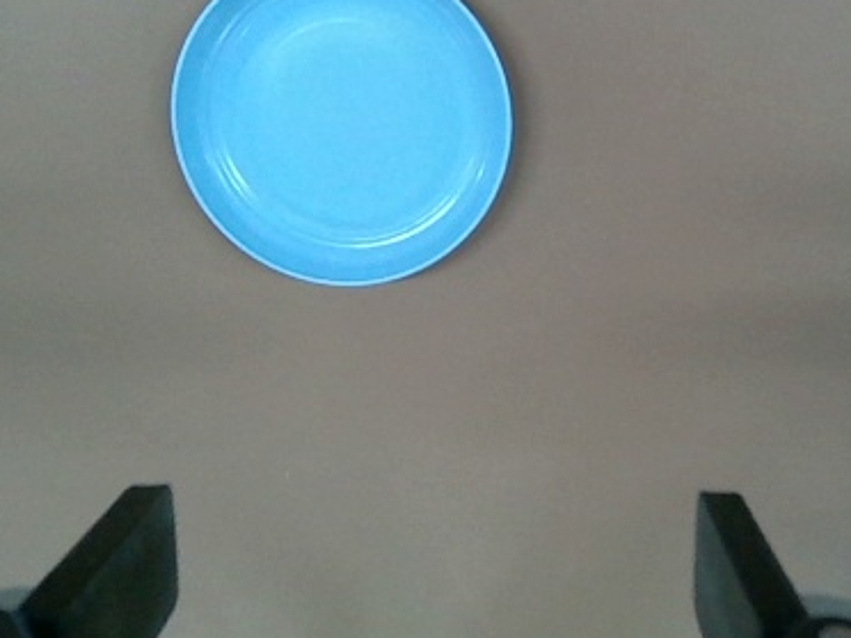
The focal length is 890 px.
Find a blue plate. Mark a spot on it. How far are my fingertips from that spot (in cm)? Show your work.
Where the fingertips would meet: pixel (443, 513), depth ≈ 16.4 cm
Blue plate: pixel (342, 101), depth ≈ 53.5 cm
Ahead = object depth − fingertip depth = 53.5 − 16.4 = 37.1 cm
Right of the fingertips ≈ -8.6 cm
Down from the fingertips ≈ -11.4 cm
Total distance = √(ahead² + right² + down²) = √(37.1² + (-8.6)² + (-11.4)²) = 39.8 cm
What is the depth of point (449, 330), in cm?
57.5
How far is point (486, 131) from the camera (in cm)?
53.1
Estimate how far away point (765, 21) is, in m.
0.52
